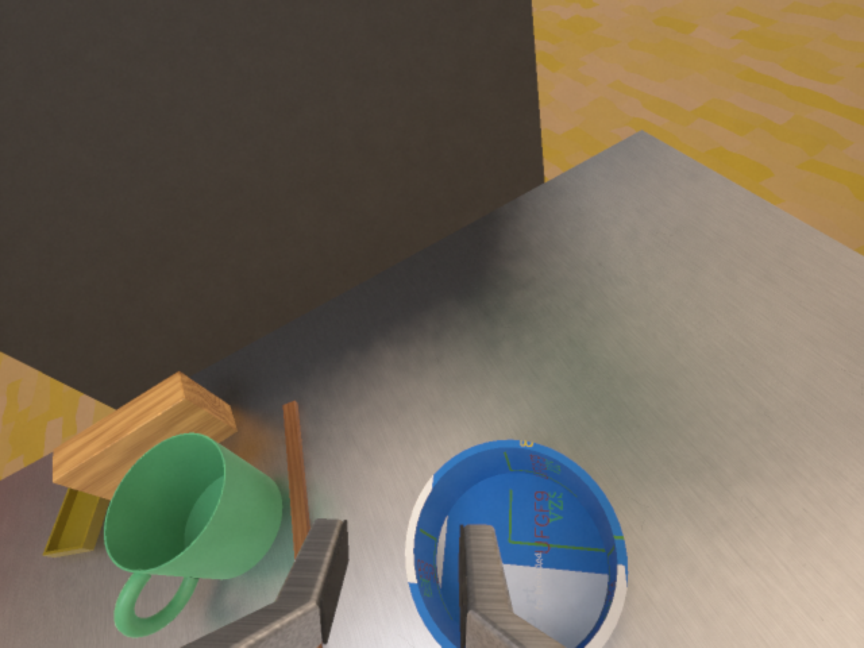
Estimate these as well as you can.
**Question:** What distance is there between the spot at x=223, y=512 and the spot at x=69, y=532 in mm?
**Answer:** approx. 204 mm

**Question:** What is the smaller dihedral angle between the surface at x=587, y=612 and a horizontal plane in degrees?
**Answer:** approx. 0 degrees

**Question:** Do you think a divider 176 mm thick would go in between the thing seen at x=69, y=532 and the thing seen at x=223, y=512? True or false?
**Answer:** false

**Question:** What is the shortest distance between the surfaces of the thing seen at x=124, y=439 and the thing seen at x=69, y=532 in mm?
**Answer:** approx. 5 mm

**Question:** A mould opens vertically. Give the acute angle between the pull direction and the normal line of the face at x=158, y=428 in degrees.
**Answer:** approx. 90 degrees

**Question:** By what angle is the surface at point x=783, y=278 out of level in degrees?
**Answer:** approx. 0 degrees

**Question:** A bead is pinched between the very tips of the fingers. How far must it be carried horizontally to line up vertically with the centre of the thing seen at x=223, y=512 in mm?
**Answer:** approx. 195 mm

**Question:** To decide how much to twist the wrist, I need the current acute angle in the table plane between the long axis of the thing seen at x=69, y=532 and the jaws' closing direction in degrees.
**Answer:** approx. 82 degrees

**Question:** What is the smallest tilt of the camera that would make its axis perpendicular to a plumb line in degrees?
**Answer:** approx. 52 degrees

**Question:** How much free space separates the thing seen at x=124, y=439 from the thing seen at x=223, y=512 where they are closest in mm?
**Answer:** approx. 32 mm

